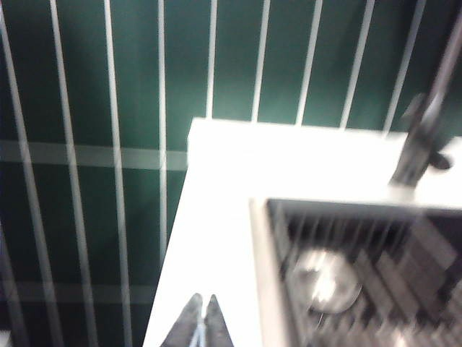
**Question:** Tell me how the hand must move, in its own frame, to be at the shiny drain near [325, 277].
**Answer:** Right 11.5 cm, then down 22.7 cm, then forward 22.8 cm

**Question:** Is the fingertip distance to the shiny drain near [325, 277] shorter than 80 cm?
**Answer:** Yes

